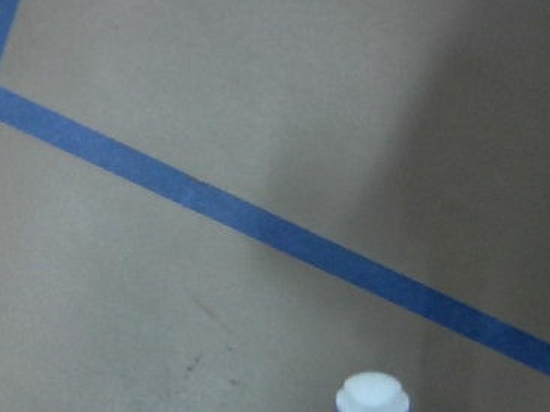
How far is it from the point at [266, 27] over to the point at [109, 51]? Report lengths in meters. 0.047m.
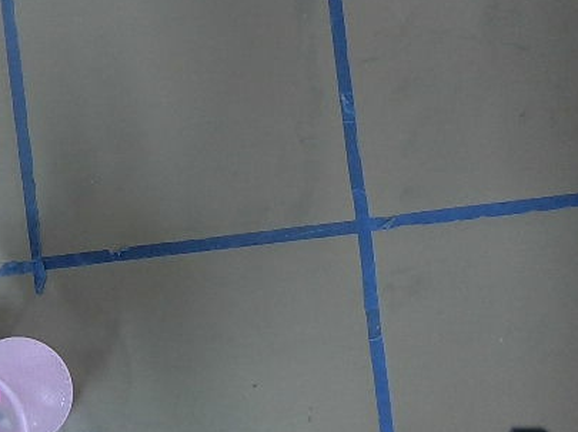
How far is it from the point at [416, 168] over to the point at [139, 181]? Report lengths in meters. 0.206m.
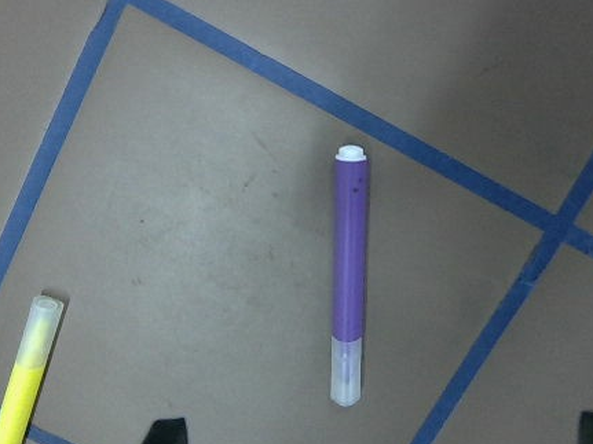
How far is it from the point at [541, 54] over to the point at [559, 197]? Report lengths in meters. 0.071m.
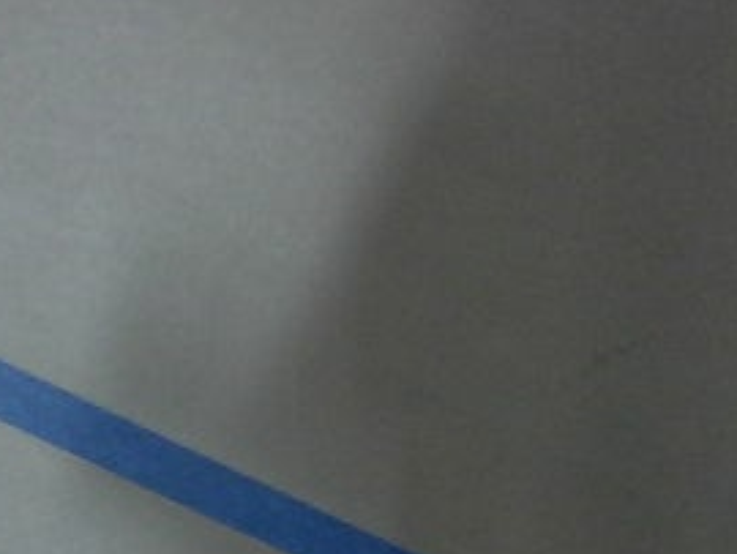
How far is it from the point at [99, 211] over to the point at [348, 533]? Report lengths in meters. 0.071m.
